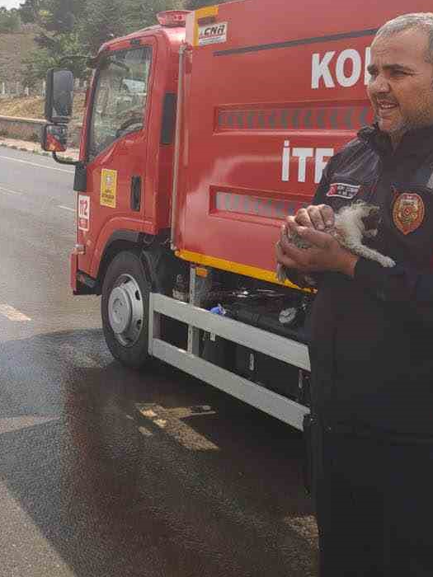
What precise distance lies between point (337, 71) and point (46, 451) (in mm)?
2411

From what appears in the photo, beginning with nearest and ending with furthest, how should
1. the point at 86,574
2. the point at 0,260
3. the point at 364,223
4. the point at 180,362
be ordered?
the point at 364,223 < the point at 86,574 < the point at 180,362 < the point at 0,260

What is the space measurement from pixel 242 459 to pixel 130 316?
154cm

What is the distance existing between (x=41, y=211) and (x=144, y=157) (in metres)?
9.50

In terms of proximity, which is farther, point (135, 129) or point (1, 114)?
point (1, 114)

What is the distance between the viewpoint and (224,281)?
5060 mm

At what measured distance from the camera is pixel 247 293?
494cm

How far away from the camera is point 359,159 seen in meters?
2.02

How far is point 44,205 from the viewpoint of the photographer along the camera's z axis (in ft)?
50.3

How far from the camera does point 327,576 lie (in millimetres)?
2147

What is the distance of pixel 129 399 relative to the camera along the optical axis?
17.3 feet

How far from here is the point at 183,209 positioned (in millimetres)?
5072

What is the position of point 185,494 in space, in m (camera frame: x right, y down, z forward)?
(-0.15, 0.95, 3.99)

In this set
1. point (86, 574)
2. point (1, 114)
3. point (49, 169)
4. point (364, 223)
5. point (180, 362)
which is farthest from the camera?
point (1, 114)

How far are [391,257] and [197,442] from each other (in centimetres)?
303

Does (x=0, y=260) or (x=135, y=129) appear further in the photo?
(x=0, y=260)

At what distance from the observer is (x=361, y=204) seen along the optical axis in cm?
187

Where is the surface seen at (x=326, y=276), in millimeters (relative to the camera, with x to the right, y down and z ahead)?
(249, -33, 1953)

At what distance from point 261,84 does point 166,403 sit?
210 cm

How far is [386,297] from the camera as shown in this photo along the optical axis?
5.76 ft

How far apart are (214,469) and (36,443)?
0.95 metres

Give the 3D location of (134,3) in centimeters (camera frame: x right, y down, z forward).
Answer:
(-648, -2271, 6321)

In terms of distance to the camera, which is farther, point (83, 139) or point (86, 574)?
point (83, 139)
